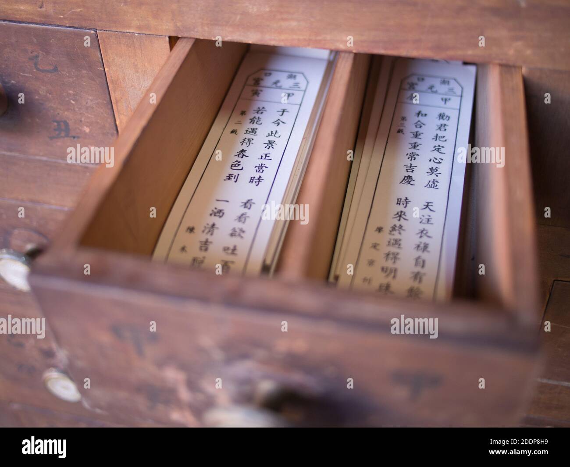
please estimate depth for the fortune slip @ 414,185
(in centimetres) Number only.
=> 48.3
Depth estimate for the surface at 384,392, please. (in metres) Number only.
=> 0.375
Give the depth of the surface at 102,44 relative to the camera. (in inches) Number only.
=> 20.2
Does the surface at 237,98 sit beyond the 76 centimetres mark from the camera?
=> Nope.
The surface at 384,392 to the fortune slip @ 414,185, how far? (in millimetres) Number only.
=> 152
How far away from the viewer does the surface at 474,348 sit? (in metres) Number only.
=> 0.343
